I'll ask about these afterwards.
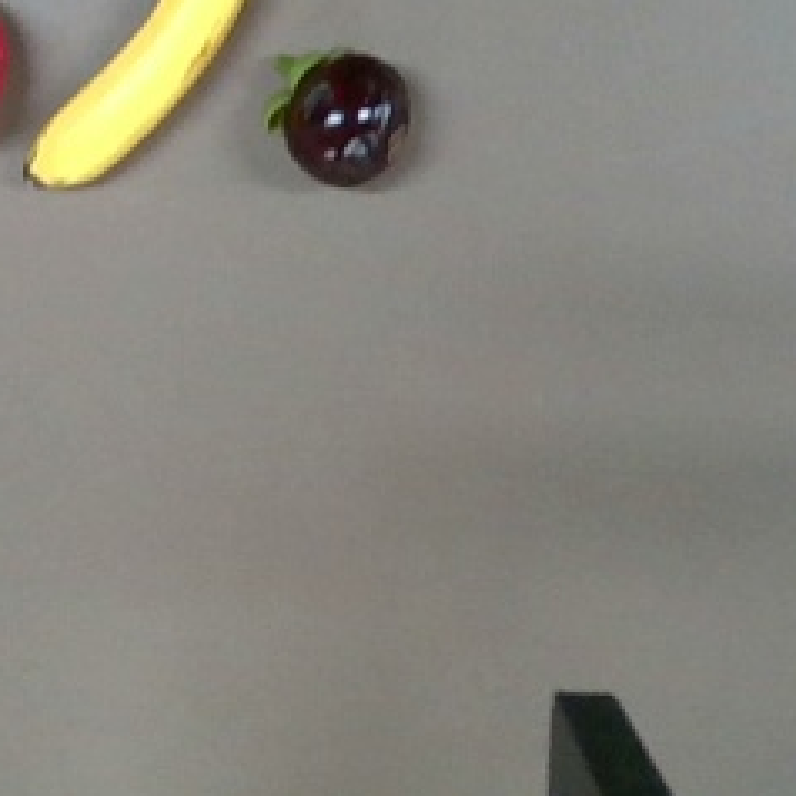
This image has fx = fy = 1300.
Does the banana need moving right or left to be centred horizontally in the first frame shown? Right
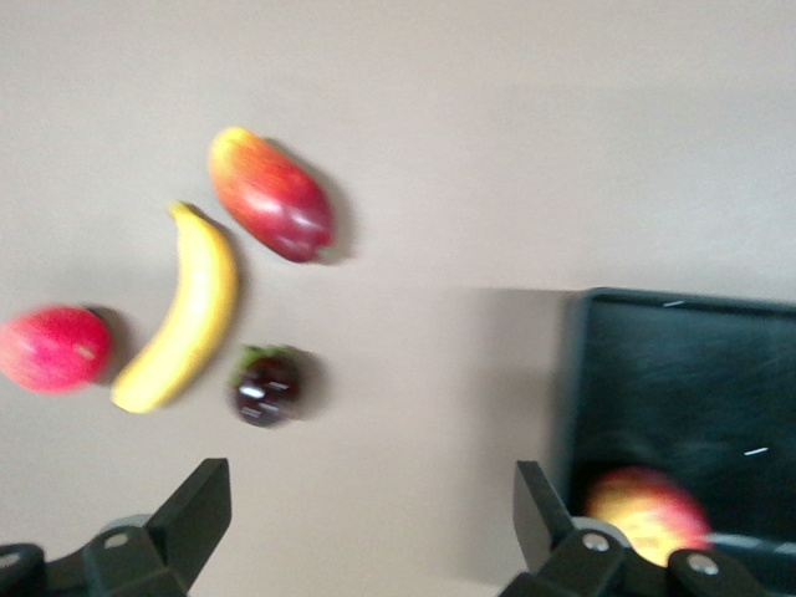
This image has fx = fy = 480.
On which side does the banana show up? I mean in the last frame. Left
